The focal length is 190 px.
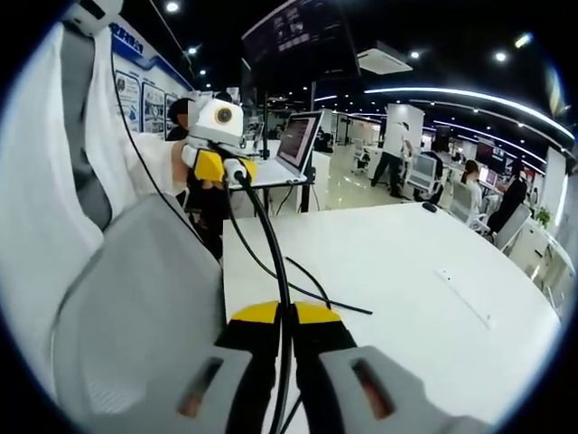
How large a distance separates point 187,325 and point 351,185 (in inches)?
149.67

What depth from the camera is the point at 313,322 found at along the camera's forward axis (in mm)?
82

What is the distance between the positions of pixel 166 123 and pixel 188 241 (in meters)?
3.271

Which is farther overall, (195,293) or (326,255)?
(326,255)

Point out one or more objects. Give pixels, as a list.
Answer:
- cable (274, 244)

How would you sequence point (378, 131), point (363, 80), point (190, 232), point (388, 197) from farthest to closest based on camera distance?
point (378, 131) > point (363, 80) > point (388, 197) > point (190, 232)

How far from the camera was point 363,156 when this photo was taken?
4104mm

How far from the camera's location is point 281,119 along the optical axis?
4.466 m

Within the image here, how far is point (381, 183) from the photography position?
151.09 inches

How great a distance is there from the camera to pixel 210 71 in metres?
3.189

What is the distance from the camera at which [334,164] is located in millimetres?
5271

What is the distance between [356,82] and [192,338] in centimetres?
583.1

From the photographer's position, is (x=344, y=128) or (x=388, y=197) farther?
(x=344, y=128)

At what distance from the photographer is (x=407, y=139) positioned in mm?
2874

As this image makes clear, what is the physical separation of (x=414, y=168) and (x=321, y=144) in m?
3.605

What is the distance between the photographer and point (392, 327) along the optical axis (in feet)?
0.967

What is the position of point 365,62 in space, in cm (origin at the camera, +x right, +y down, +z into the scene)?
(135.3, -274.3, 233.1)

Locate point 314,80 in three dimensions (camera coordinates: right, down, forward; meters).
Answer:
(0.087, -0.461, 0.519)
